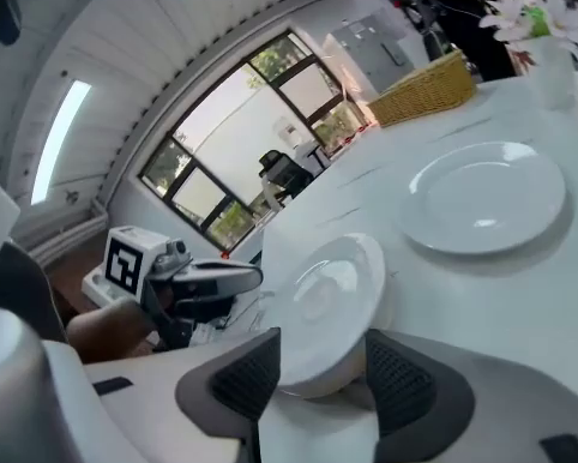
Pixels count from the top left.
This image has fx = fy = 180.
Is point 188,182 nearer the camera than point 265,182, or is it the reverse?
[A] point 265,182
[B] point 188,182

[A] point 265,182

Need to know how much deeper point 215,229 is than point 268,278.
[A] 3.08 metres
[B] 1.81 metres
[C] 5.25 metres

[A] 3.08 metres

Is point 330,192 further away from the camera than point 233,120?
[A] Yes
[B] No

[B] No

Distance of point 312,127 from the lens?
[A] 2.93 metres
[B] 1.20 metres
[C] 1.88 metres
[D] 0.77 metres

[A] 2.93 metres

